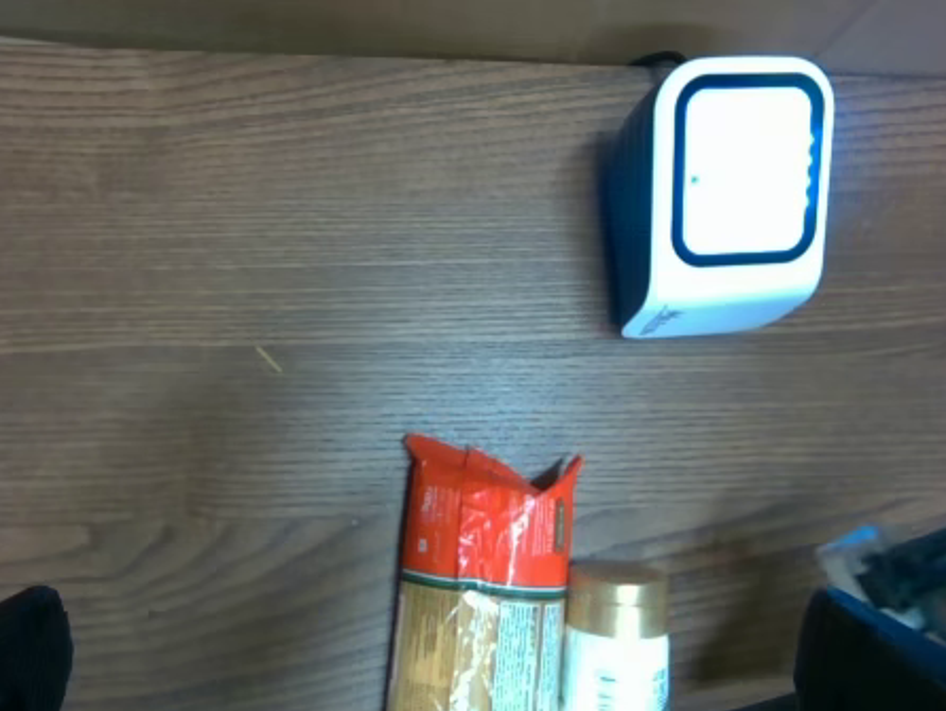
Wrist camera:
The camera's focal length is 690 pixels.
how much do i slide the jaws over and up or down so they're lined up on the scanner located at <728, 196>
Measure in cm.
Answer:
Right 14.3 centimeters, up 1.1 centimeters
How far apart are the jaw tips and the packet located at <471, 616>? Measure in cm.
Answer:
23.2 centimeters
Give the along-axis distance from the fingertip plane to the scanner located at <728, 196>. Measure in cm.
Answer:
25.5 centimeters
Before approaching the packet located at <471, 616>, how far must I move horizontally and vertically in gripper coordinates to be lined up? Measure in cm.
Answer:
Right 2.3 centimeters, down 16.1 centimeters
